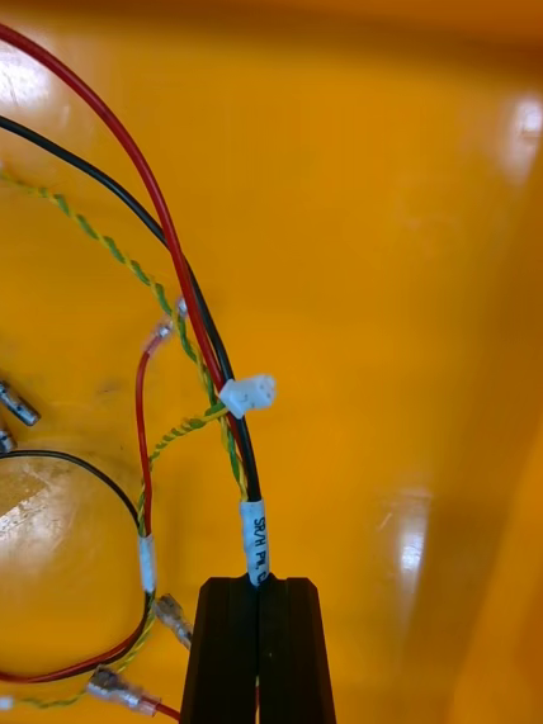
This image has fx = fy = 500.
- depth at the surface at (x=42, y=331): 15.1cm
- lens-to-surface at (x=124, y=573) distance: 18.0cm
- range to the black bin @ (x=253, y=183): black bin not found
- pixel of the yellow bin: (x=399, y=198)
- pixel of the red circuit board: not found
